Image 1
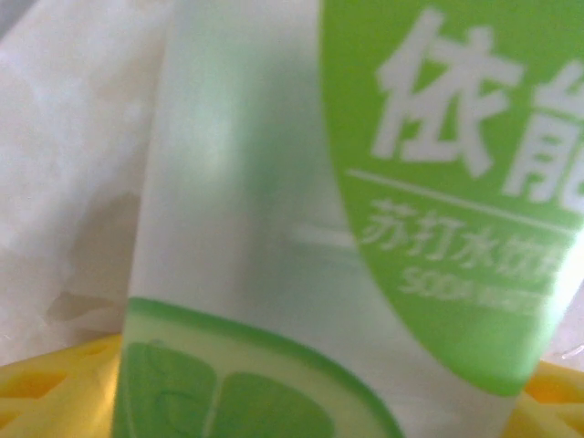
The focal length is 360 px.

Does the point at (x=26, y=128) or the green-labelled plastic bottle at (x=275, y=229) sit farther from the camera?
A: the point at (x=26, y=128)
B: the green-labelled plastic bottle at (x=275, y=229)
A
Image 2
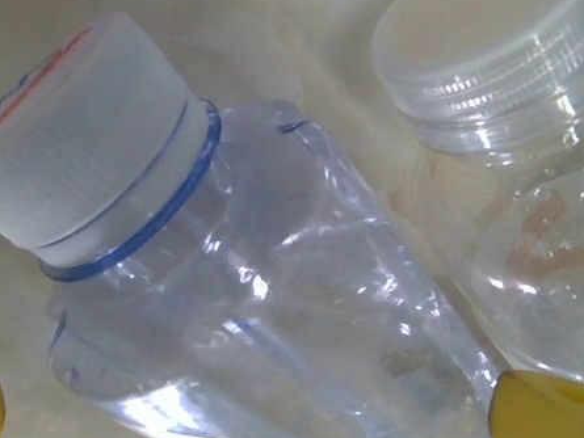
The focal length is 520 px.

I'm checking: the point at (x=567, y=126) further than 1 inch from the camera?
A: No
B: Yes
B
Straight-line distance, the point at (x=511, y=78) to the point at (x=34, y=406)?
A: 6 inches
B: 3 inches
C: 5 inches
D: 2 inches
C
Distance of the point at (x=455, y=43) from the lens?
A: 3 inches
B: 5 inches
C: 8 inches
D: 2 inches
A
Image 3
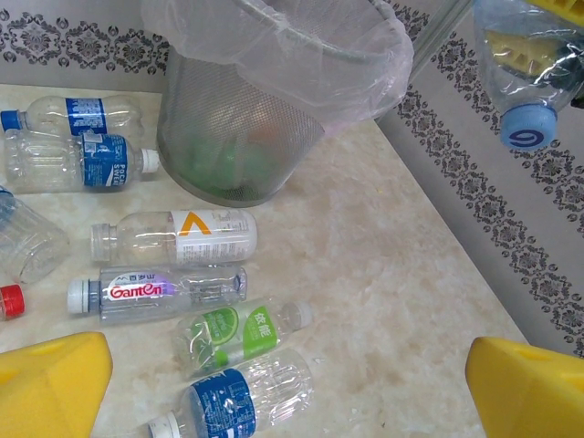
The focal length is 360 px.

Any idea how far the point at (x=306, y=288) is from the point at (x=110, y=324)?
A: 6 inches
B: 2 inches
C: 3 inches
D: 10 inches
D
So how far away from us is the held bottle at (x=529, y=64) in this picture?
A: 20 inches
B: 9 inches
B
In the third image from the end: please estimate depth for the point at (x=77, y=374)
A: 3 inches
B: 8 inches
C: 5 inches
A
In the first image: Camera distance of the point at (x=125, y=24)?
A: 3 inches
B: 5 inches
A
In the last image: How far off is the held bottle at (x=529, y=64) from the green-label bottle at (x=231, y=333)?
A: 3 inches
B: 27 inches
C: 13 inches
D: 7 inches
C
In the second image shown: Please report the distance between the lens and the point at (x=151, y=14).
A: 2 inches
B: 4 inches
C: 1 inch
B
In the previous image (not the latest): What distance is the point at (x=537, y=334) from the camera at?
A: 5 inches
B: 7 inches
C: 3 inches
A
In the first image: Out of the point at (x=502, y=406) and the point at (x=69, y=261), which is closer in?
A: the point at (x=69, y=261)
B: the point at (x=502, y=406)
B
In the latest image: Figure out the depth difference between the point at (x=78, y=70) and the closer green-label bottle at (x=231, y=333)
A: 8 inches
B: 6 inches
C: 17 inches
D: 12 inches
B
